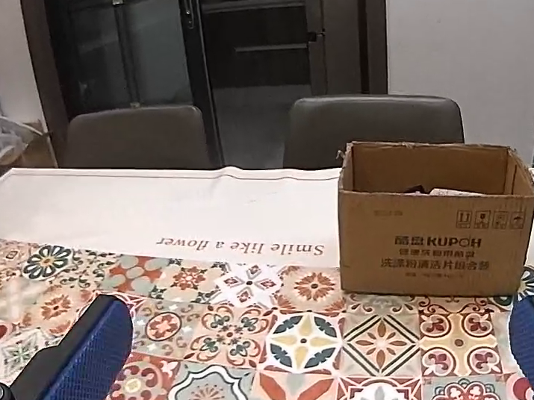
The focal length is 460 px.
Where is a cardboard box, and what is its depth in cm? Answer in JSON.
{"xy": [402, 241], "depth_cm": 52.8}
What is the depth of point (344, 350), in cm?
49.6
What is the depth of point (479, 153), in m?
0.613
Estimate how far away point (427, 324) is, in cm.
52.1
